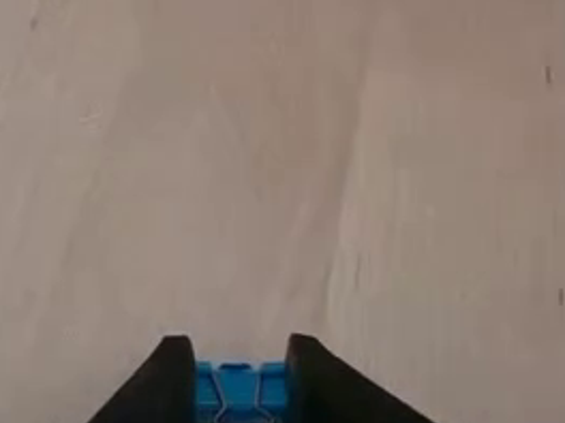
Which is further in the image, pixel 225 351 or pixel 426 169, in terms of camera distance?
pixel 426 169

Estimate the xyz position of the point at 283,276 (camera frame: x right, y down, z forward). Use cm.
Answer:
(0.0, 1.1, 12.2)

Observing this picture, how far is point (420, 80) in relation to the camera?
0.15 m

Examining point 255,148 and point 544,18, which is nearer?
point 255,148

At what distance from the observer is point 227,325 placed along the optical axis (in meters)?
0.12

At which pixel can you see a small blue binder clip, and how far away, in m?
(238, 392), 0.104 m

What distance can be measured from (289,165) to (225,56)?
0.03m

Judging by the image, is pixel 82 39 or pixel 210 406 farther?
pixel 82 39

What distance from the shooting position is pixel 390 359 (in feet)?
0.38

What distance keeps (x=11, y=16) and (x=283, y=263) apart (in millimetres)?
85

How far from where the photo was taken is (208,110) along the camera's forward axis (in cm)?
14.0

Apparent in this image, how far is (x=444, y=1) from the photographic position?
0.16 m

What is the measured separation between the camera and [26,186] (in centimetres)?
12.8

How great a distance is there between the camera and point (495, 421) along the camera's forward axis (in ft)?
0.37

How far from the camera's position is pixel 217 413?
103 mm

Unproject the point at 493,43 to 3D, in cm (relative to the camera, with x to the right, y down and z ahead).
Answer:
(4.1, -3.4, 15.2)

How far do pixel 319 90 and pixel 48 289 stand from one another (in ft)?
0.22

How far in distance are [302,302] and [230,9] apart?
70 mm
